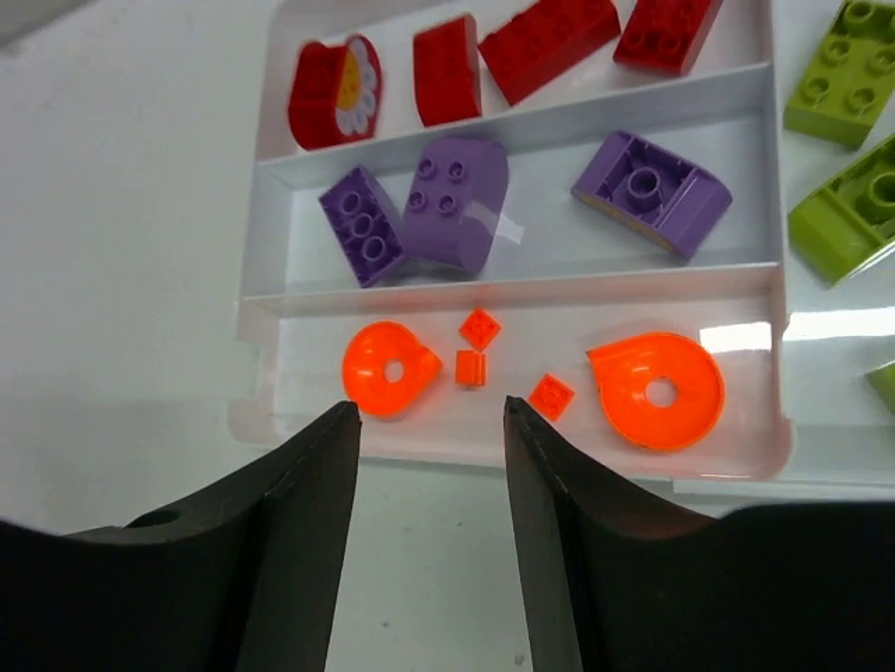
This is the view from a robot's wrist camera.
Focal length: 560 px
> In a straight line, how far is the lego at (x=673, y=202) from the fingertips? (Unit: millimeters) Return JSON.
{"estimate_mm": 143}
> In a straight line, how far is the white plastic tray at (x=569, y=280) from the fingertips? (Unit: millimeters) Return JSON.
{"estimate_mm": 110}
